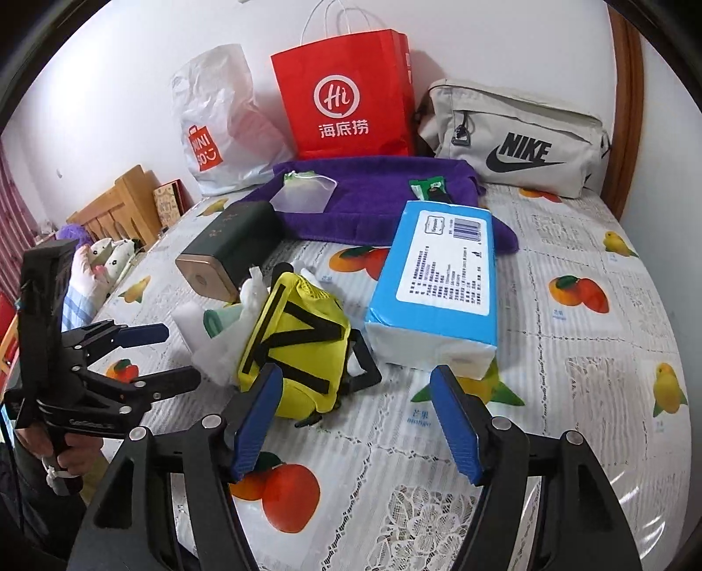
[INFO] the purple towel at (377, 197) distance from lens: 39.4 centimeters
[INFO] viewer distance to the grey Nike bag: 32.4 centimeters
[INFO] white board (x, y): White board not found
